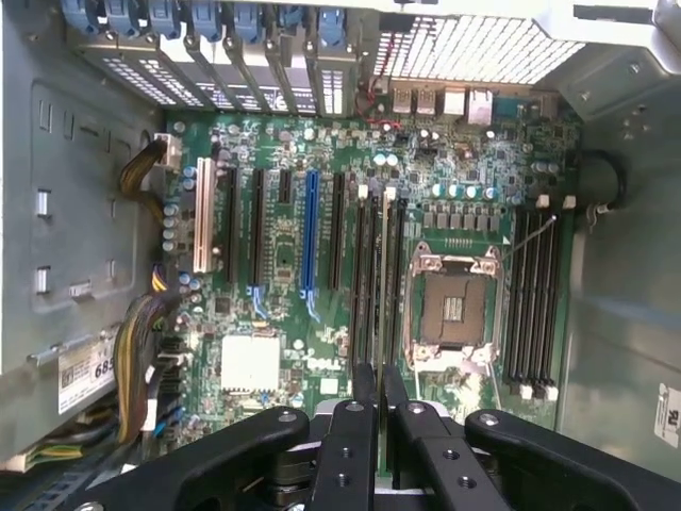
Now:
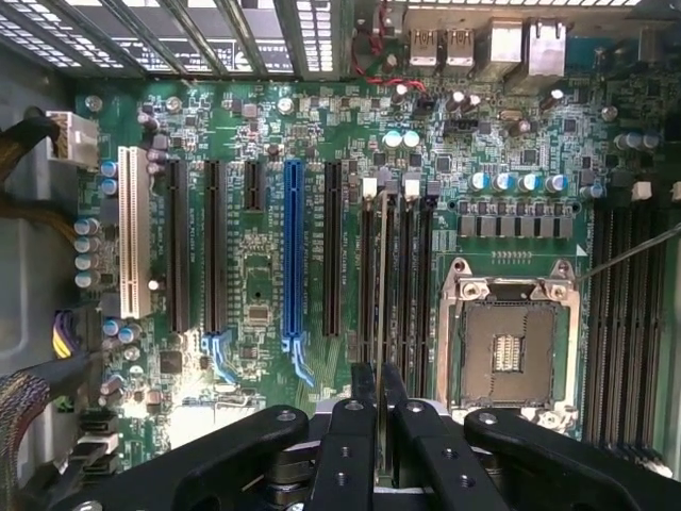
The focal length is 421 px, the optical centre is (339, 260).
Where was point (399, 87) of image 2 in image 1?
[385, 126]
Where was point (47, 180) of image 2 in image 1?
[148, 177]
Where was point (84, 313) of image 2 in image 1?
[169, 267]
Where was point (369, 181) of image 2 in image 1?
[363, 187]
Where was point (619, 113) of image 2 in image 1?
[534, 148]
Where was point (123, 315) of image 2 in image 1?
[195, 270]
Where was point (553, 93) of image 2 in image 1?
[488, 133]
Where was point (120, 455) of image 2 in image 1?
[184, 368]
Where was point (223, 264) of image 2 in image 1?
[262, 239]
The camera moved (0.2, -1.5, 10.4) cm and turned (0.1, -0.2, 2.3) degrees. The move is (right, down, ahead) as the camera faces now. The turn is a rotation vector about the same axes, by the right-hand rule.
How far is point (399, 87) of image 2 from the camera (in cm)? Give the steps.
Match in image 1: (385, 126)
Lens distortion: small
With the camera's turn undone = (385, 126) rotated by (-0.1, 0.2, -2.3) degrees = (381, 125)
Disparity in y = 125 - 87 = 38 px
Pixels from centre = 125 - 260 = -135 px
Depth = (focal length * move down - pixels from centre * move ahead) / disparity = (421 * (-1.5) - (-135) * 10.4) / 38 = (-631.5 - (-1404)) / 38 = 772.5 / 38 = 20.3 cm
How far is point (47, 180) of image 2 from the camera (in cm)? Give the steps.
Match in image 1: (148, 177)
Lens distortion: small
With the camera's turn undone = (148, 177) rotated by (-0.1, 0.2, -2.3) degrees = (147, 186)
Disparity in x = 147 - 47 = 100 px
Pixels from centre = 147 - 339 = -192 px
Depth = (focal length * move right - pixels from centre * move ahead) / disparity = (421 * 0.2 - (-192) * 10.4) / 100 = (84.2 - (-1996.8)) / 100 = 2081 / 100 = 20.8 cm
